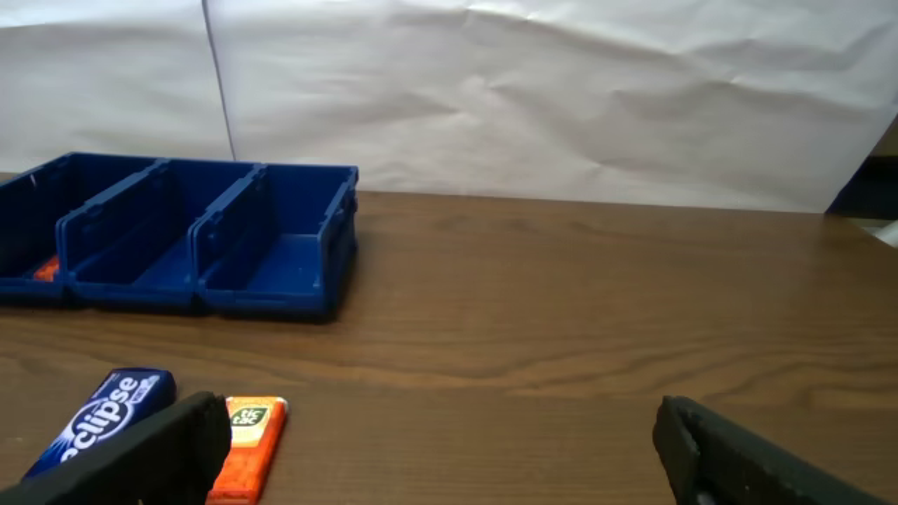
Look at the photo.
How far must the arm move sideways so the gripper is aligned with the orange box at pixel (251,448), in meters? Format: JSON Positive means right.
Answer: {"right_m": -0.113}
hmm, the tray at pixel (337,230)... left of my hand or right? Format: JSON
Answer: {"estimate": "left"}
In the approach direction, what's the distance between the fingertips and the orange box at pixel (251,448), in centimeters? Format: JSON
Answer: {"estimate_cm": 10.2}
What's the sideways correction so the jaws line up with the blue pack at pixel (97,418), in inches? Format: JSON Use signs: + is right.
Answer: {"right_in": -8.0}
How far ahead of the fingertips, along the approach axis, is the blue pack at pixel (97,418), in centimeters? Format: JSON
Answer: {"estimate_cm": 10.9}
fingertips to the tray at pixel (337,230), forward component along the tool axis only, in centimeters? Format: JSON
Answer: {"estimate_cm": 27.9}
